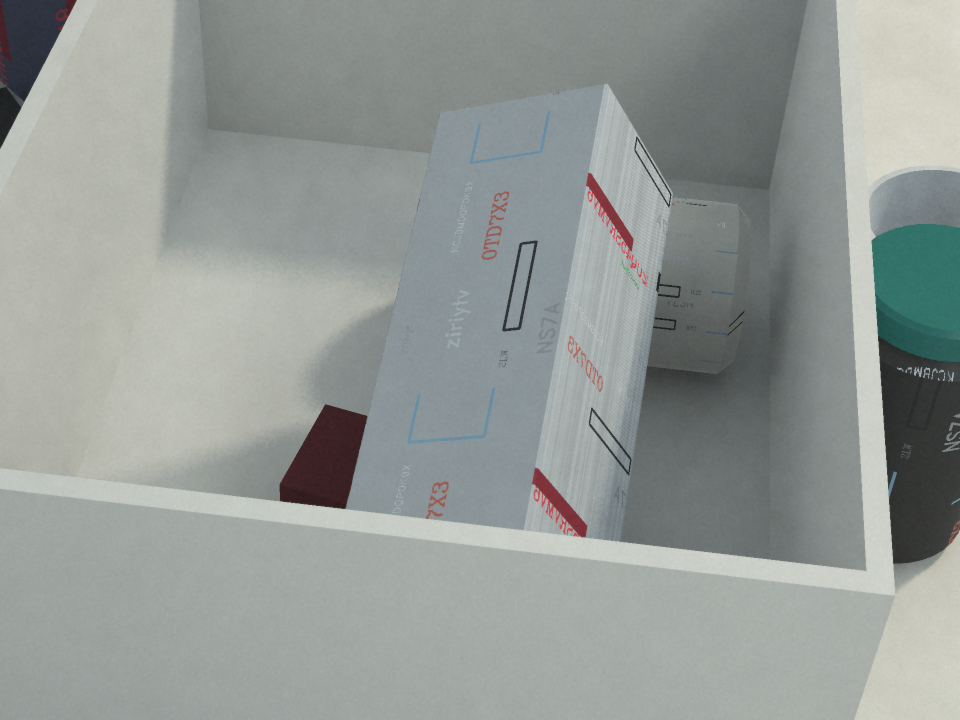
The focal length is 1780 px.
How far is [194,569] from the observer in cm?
51.7

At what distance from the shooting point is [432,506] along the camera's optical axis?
1.914 ft

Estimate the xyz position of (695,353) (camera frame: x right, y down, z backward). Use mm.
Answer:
(91, -3, -753)

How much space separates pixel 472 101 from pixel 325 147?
0.264ft

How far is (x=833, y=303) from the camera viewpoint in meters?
0.618

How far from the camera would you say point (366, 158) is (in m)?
0.891

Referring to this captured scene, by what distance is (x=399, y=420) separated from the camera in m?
0.610

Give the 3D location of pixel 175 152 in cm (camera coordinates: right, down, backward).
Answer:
(-14.4, -9.8, -83.7)

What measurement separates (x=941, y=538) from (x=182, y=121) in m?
0.398

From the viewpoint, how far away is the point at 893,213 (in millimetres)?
771

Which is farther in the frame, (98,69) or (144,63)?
(144,63)

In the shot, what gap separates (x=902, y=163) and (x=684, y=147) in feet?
0.402

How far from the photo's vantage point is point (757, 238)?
0.860 m

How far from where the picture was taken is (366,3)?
84.0cm

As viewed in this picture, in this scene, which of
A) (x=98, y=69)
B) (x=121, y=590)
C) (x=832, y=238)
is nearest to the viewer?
(x=121, y=590)

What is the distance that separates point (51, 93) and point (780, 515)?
0.320m

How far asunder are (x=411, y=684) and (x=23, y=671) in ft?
0.411

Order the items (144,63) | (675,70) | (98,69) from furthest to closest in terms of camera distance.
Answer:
(675,70)
(144,63)
(98,69)

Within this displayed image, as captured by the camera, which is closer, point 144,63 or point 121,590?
point 121,590

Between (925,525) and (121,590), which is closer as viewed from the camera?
(121,590)

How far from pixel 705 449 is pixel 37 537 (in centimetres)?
33.0

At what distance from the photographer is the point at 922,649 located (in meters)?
0.689

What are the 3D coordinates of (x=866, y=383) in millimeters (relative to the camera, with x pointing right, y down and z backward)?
(120, 7, -549)
